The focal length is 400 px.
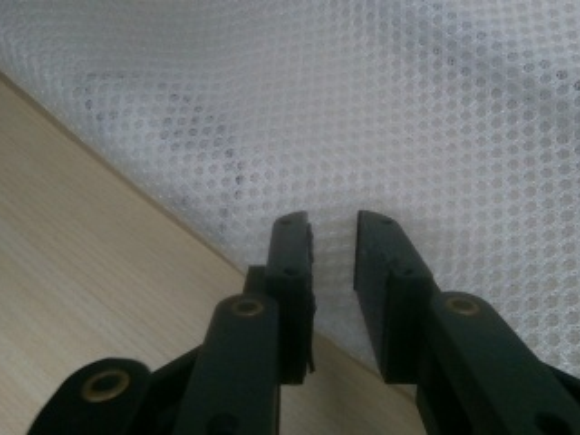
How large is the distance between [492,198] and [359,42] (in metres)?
0.069

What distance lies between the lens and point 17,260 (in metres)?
0.153

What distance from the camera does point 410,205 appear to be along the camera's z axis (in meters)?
0.112

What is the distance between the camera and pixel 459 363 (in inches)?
2.26

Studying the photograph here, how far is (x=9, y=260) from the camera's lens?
6.05 inches

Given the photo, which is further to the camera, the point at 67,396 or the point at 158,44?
the point at 158,44

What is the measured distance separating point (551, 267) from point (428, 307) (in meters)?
0.045

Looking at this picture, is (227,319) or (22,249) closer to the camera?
(227,319)

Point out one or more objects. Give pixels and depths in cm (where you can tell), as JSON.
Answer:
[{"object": "table", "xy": [29, 272], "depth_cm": 15.2}, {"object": "mesh cloth", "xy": [473, 116]}]

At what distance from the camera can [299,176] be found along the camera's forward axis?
0.121m

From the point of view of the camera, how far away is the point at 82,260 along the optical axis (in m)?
0.149

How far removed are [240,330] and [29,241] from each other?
0.427 ft

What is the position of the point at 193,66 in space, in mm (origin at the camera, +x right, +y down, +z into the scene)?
(-37, -58, 150)

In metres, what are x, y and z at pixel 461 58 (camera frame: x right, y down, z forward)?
(0.052, -0.048, 0.118)

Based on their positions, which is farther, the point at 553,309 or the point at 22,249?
the point at 22,249

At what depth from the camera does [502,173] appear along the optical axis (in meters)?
0.106

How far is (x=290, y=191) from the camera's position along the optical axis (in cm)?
11.9

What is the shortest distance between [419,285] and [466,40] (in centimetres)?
8.6
